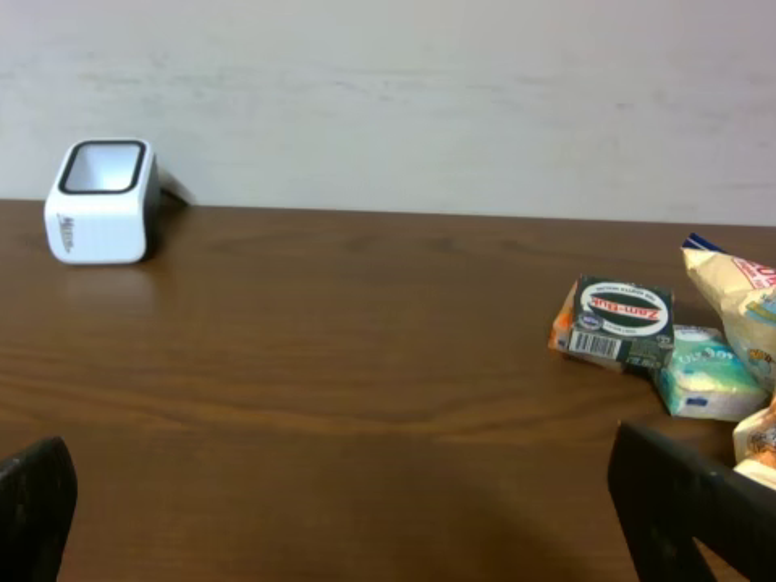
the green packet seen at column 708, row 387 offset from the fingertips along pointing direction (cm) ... 20.6
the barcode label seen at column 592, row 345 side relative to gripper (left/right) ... right
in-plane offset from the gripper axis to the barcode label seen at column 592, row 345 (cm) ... 18.3 right, then 11.9 down
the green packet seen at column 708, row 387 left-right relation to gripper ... right
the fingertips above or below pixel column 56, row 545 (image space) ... above
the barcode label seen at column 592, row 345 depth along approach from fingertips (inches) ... 9.8
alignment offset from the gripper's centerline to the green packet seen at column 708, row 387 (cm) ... 24.0 right, then 12.4 down
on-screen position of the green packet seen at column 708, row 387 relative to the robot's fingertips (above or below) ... above
